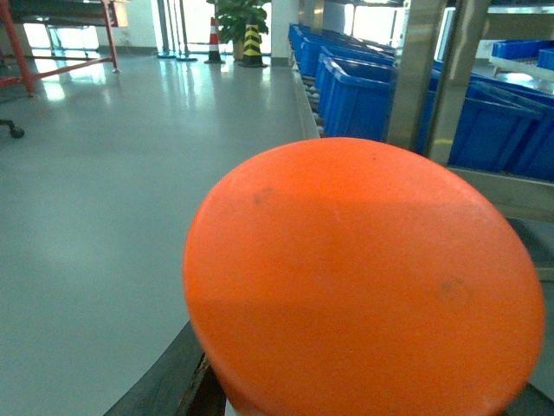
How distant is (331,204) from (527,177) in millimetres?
1004

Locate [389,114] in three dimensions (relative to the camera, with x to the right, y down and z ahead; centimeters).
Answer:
(21.4, -20.3, 70.3)

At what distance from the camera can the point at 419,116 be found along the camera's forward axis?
0.690 metres

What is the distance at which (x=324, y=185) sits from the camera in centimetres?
8.2

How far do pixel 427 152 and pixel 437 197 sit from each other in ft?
2.267

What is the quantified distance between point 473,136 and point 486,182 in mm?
115

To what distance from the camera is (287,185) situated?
83 mm

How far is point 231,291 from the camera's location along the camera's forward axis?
6.8 centimetres

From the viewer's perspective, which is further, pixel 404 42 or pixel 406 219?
pixel 404 42

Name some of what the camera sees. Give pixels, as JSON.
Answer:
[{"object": "orange disc", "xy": [363, 278]}]

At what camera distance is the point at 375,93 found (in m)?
0.769

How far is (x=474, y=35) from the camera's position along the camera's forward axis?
0.574m

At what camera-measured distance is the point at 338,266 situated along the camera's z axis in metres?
0.071

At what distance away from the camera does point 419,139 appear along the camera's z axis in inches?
30.57

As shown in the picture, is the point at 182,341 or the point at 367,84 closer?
the point at 182,341

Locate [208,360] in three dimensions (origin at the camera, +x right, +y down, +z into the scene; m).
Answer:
(-0.014, 0.028, 0.066)
